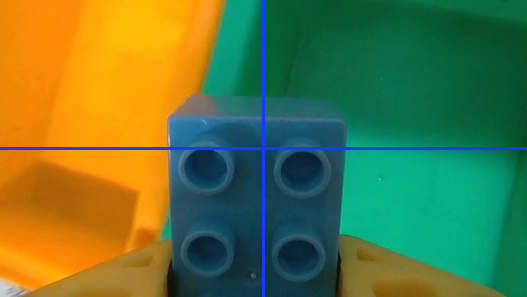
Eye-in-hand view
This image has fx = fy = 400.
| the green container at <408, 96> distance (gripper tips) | 11.3 cm |
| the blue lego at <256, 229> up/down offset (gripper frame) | Up 2.3 cm |
